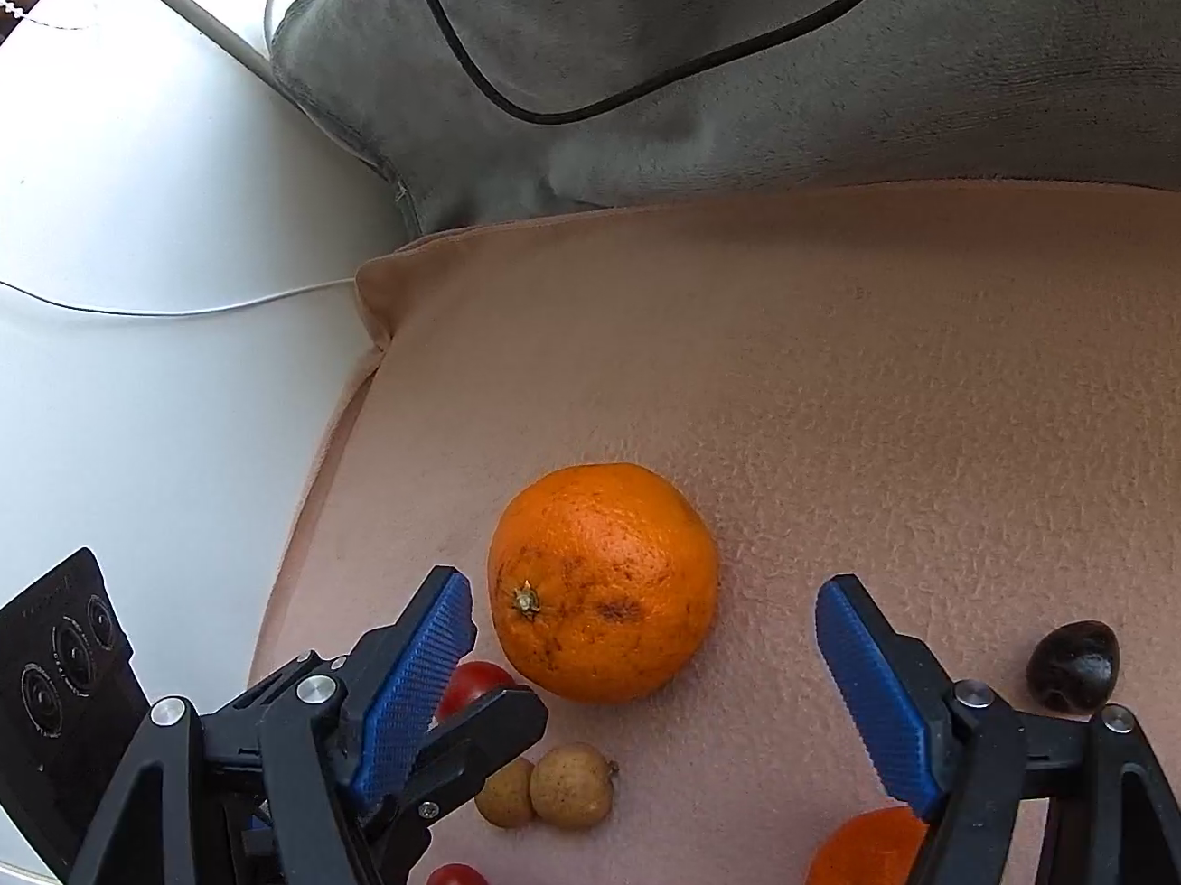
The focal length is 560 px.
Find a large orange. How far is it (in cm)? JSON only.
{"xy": [600, 562], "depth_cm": 14.1}
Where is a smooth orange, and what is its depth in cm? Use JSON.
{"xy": [857, 875], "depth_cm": 8.9}
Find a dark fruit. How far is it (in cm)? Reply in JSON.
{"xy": [1073, 672], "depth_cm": 8.9}
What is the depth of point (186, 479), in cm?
25.9
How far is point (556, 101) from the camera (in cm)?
20.4
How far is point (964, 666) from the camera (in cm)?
12.0
